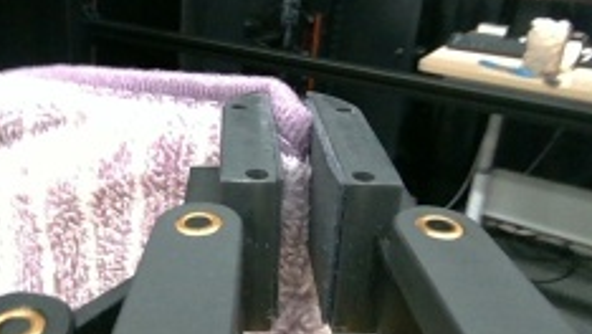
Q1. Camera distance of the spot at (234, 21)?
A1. Approximately 1480 mm

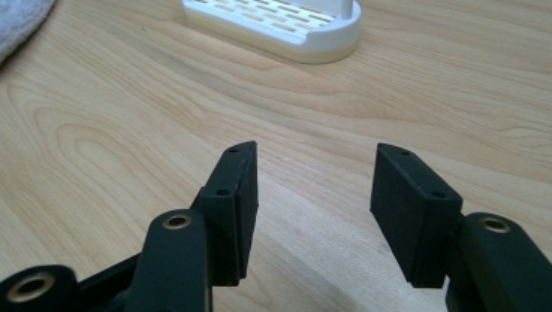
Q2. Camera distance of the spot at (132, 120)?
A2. Approximately 207 mm

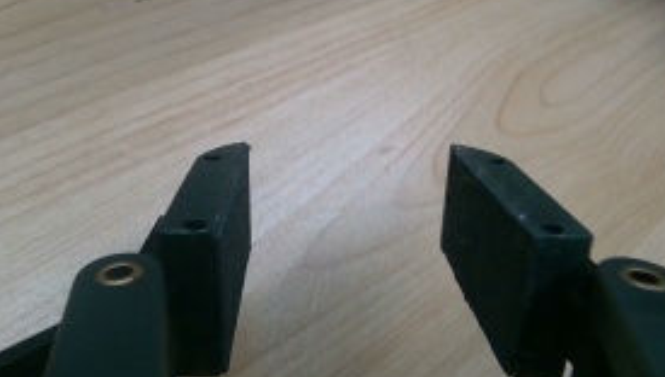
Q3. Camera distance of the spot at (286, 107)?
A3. Approximately 153 mm

